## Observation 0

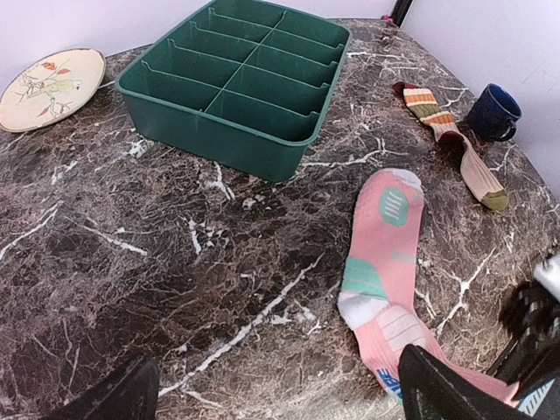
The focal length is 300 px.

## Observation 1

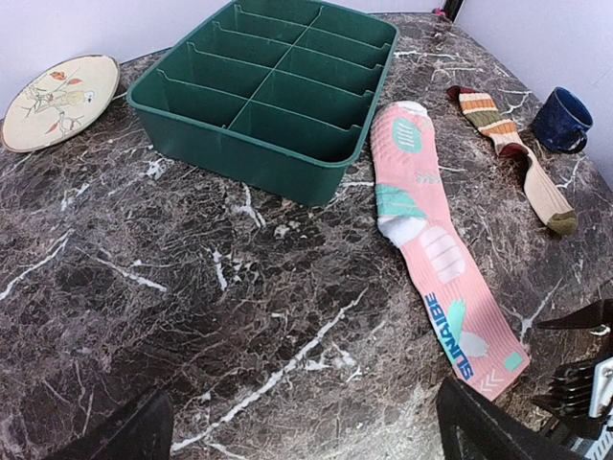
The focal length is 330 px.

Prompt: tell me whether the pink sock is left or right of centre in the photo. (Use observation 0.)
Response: right

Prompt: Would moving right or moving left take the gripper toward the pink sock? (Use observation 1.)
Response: right

